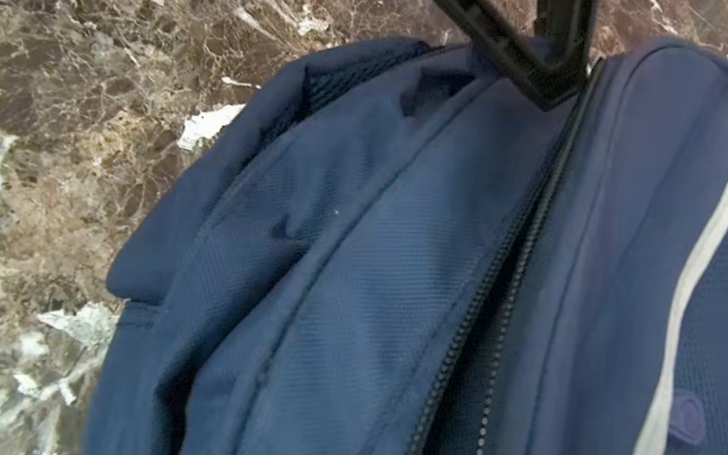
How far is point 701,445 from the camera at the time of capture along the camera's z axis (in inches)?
4.87

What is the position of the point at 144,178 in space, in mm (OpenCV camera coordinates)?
(-85, -18, 249)

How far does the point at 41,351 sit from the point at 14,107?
95 mm

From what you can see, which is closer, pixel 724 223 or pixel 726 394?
pixel 726 394

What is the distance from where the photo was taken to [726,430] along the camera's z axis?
0.127 meters

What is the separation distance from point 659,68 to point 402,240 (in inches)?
4.36

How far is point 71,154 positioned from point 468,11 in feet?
0.604

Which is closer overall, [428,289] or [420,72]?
[428,289]

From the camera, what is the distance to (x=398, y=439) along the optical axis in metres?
0.107

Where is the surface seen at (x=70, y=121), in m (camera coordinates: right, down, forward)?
(-0.113, -0.039, 0.253)

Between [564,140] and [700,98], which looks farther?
[700,98]

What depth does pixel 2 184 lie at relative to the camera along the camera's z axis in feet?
0.773

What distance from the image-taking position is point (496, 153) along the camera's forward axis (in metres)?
0.149

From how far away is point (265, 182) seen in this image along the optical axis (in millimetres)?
161

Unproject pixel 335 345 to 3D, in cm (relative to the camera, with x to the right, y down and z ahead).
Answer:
(-0.5, 2.5, 12.3)

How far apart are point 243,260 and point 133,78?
152 mm

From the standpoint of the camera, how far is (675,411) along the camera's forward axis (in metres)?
0.124

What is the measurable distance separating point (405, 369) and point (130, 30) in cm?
22.6

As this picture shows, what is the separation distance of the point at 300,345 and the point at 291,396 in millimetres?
11

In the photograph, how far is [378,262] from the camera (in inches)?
5.14

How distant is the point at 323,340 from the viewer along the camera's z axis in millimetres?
124
